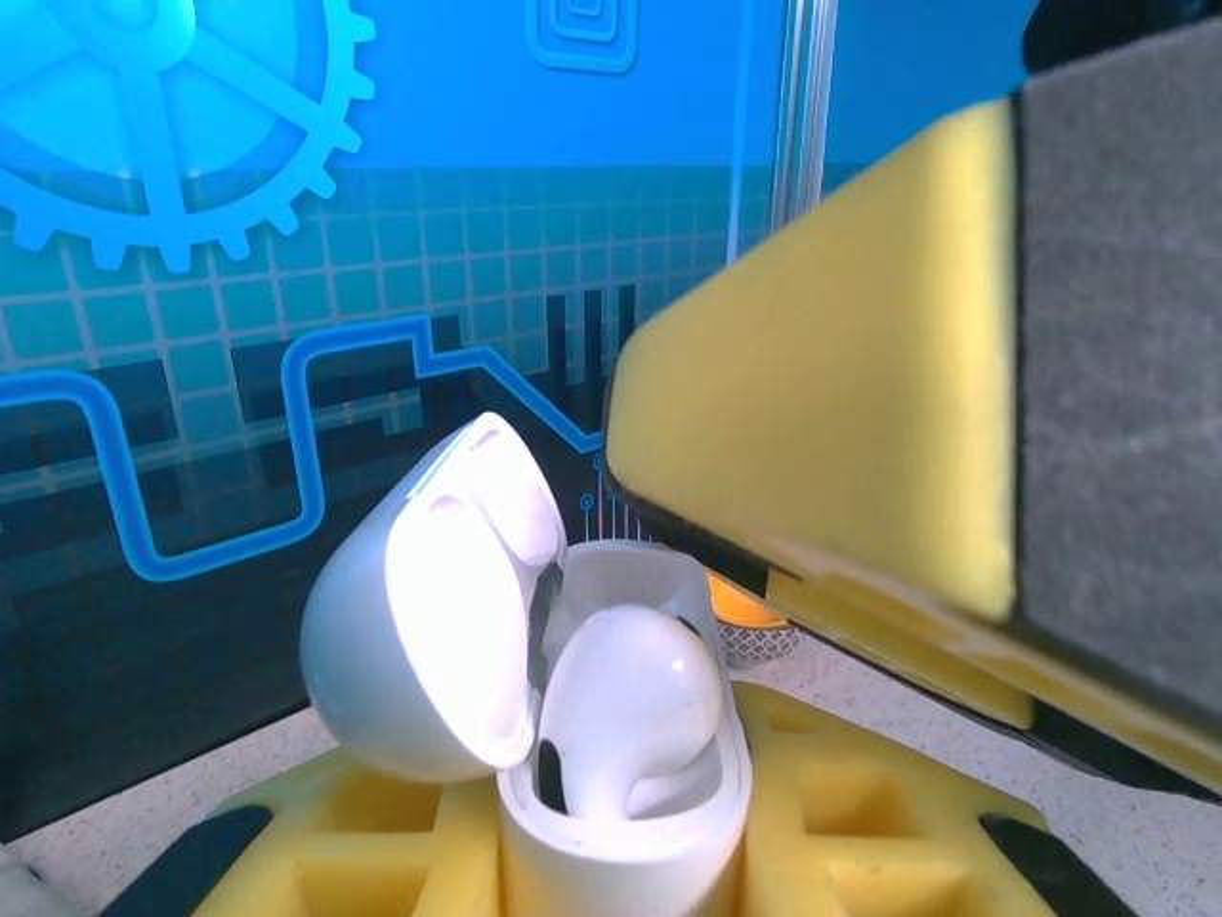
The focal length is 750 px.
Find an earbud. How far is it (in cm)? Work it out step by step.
Location: (634, 698)
Edges: (548, 686), (702, 748)
Size in pixels = √((702 - 548)² + (748 - 686)²) = 166 px
Actual size ≈ 1.3 cm
Depth = focal length × actual size / size in pixels = 750 × 1.3 / 166 = 5.9 cm
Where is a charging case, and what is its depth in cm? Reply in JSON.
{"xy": [417, 621], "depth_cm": 5.1}
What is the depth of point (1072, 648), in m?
0.036
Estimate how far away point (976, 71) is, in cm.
65.7
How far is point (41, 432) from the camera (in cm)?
43.0
